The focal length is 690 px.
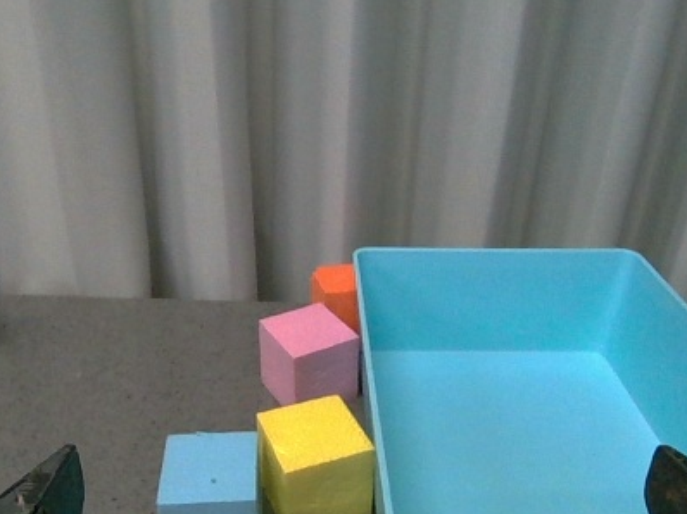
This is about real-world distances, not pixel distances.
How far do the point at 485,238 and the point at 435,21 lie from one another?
21.0cm

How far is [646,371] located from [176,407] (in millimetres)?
376

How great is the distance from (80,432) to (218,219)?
0.827ft

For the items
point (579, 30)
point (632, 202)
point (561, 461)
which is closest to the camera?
point (561, 461)

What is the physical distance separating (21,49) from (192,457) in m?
0.40

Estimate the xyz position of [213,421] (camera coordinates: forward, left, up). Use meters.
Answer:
(0.532, 0.103, -0.131)

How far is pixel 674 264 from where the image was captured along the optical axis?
2.359 feet

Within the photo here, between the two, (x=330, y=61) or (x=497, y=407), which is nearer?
(x=497, y=407)

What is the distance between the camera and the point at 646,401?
55.0 centimetres

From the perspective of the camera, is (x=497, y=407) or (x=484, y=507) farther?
(x=497, y=407)

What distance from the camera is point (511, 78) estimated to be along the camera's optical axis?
2.035ft

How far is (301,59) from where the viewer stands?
25.63 inches

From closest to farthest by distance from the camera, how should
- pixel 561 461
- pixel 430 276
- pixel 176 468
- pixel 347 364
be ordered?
pixel 176 468, pixel 561 461, pixel 347 364, pixel 430 276

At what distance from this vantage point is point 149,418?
531 mm

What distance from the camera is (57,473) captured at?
0.09m

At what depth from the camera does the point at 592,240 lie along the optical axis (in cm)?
70.1

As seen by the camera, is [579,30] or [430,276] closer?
[430,276]

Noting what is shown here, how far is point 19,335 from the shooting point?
63.0 cm

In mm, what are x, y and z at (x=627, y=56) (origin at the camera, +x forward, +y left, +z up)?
(627, -245, 173)

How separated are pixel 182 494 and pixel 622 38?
1.735 feet

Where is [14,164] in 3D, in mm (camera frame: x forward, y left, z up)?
(650, 318, 89)

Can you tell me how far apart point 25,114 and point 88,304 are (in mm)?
193

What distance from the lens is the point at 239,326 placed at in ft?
2.16
